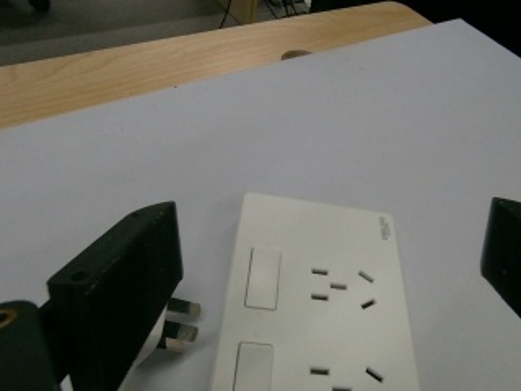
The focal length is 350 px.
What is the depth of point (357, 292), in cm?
16.7
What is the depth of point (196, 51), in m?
0.338
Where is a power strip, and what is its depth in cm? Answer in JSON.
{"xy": [315, 331], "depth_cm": 15.1}
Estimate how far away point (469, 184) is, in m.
0.267
